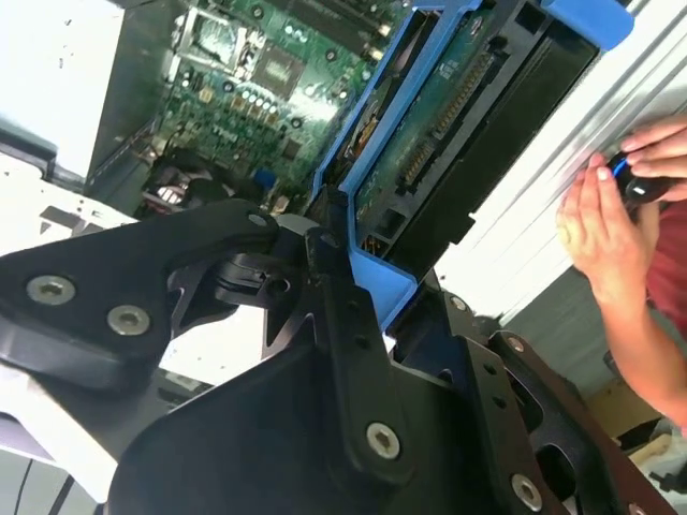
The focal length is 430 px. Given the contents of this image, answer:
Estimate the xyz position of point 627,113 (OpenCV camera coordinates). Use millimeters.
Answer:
(308, -153, 453)

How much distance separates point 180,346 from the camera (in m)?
0.67

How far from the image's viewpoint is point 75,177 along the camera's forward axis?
32.3 cm

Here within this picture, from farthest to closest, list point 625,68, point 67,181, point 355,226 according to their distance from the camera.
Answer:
point 625,68 > point 67,181 > point 355,226

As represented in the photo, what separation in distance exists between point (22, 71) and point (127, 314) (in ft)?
1.00

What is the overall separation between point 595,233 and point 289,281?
49.2 centimetres

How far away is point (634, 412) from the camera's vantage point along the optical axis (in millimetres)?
1868

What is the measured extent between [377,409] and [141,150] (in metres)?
0.42

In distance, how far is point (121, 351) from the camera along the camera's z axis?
6.2 cm

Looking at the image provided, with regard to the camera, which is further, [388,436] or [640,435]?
[640,435]

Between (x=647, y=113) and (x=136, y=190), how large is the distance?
524 mm

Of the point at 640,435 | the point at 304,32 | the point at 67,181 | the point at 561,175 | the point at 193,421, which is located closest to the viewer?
the point at 193,421

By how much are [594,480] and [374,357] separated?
53mm

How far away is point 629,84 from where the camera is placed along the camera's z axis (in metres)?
0.43

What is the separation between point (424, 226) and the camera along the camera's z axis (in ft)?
0.40

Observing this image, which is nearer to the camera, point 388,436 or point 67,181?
point 388,436

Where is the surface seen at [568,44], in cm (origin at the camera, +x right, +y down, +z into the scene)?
(5.0, -4.7, 9.4)

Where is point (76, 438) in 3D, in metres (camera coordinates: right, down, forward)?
(-0.038, 0.026, 0.060)

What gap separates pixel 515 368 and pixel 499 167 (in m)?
0.05

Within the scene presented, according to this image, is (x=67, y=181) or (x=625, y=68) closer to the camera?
(x=67, y=181)

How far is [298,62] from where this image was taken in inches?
15.98

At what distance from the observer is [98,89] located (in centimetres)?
28.6

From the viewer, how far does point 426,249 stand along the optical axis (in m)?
0.12
